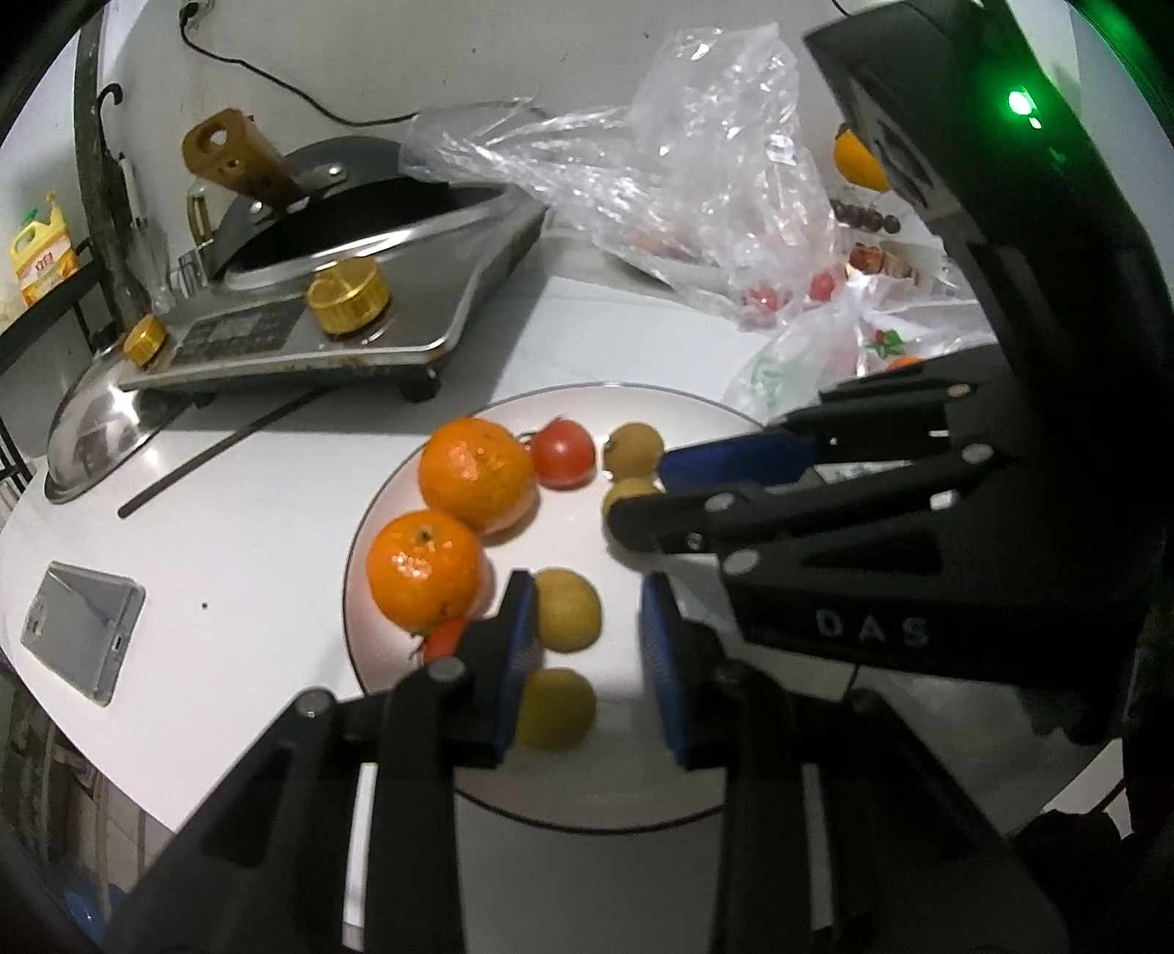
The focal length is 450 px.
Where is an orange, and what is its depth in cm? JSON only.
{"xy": [475, 468], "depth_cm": 14.9}
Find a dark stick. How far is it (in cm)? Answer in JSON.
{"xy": [218, 448], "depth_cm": 23.4}
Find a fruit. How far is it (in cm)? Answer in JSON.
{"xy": [425, 561], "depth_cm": 12.6}
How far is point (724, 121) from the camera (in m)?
0.25
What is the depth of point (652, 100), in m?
0.23
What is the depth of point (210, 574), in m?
0.16
